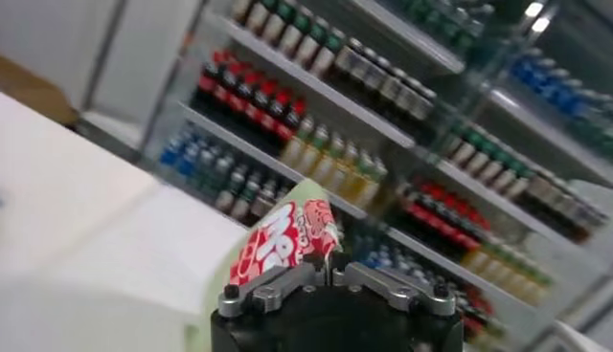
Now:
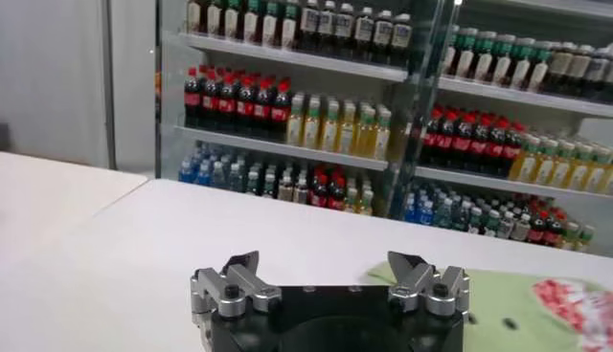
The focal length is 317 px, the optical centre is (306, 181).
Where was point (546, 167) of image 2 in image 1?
[493, 266]
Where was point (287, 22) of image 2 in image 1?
[325, 51]
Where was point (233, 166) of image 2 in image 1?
[220, 161]
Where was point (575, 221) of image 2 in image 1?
[498, 318]
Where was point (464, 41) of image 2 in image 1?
[470, 136]
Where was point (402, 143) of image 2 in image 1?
[387, 202]
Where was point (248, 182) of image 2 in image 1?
[229, 182]
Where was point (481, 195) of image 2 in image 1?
[432, 268]
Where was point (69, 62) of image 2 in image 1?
out of view
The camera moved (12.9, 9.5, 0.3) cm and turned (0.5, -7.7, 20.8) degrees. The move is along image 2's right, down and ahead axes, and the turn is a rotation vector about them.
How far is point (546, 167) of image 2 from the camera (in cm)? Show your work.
Match in image 1: (493, 266)
Lens distortion: small
With the camera's turn undone = (493, 266) rotated by (-0.5, 7.7, -20.8) degrees = (577, 190)
Shift in x = 577 − 546 = 31 px
Pixels from centre = 577 − 306 = 271 px
Depth = (focal length × move right − pixels from centre × move ahead) / shift = (317 × 12.9 − 271 × 0.3) / 31 = (4089.3 − 81.3) / 31 = 4008 / 31 = 129.3 cm
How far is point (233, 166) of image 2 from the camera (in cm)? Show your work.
Match in image 1: (220, 161)
Lens distortion: small
With the camera's turn undone = (220, 161) rotated by (-0.5, 7.7, -20.8) degrees = (263, 188)
Shift in x = 263 − 233 = 30 px
Pixels from centre = 263 − 306 = -43 px
Depth = (focal length × move right − pixels from centre × move ahead) / shift = (317 × 12.9 − (-43) × 0.3) / 30 = (4089.3 − (-12.9)) / 30 = 4102.2 / 30 = 136.7 cm
